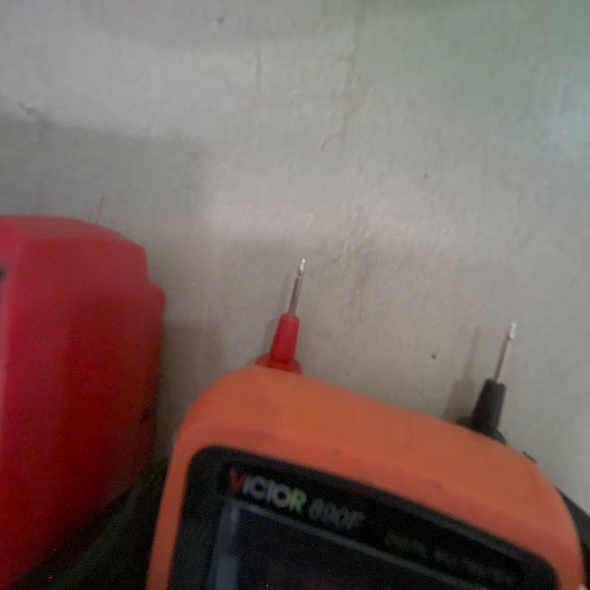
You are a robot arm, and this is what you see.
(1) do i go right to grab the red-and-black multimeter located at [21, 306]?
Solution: No
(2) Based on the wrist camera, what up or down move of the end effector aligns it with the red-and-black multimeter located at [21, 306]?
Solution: Up 5.8 cm
